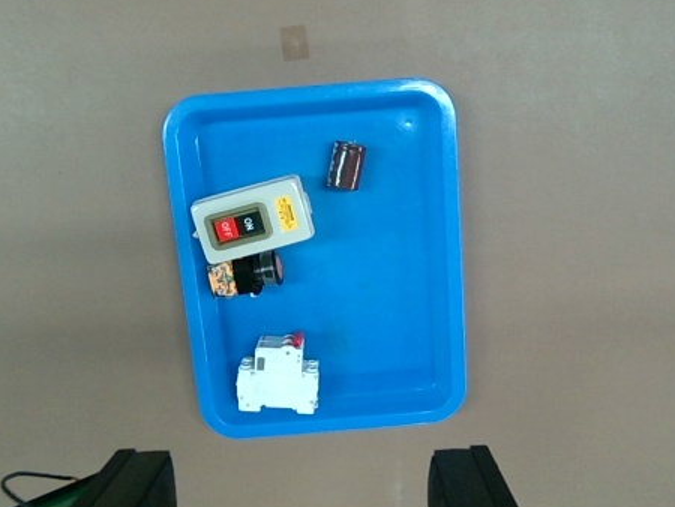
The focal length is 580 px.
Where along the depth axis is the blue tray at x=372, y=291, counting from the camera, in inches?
22.8
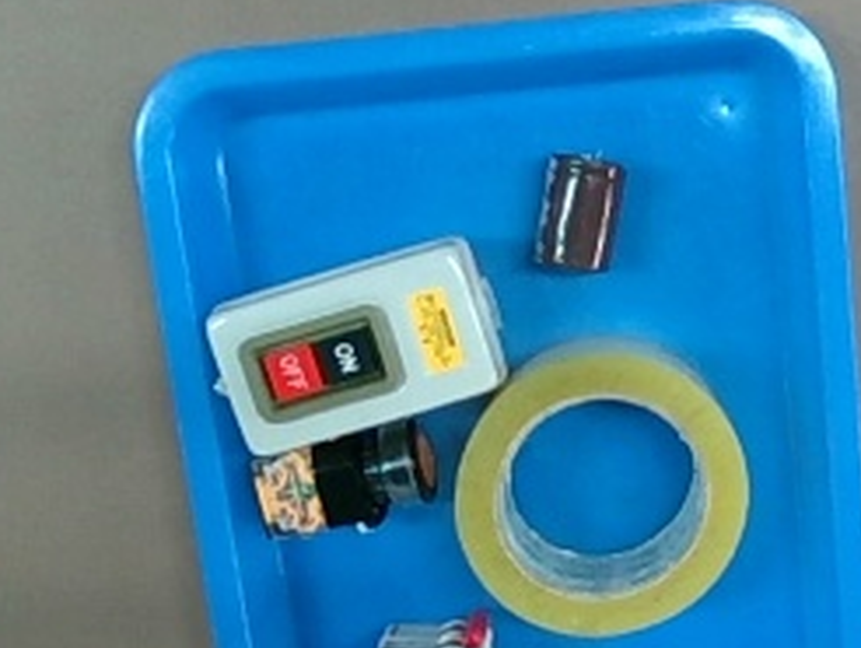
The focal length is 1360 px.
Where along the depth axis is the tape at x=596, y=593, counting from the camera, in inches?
20.7
